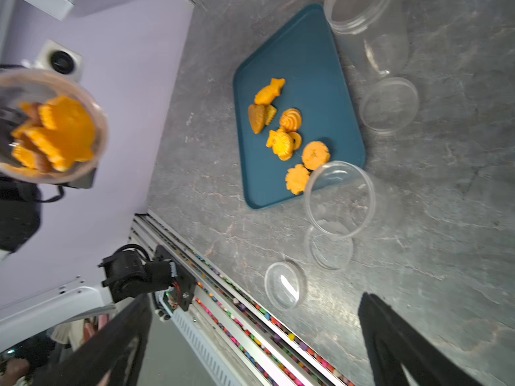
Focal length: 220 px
Is it a move to the right to line the TCP up with the empty jar @ column 338, row 196?
Yes.
remaining gripper advance to the empty jar @ column 338, row 196, in centimeters?
I'd say 21.0 cm.
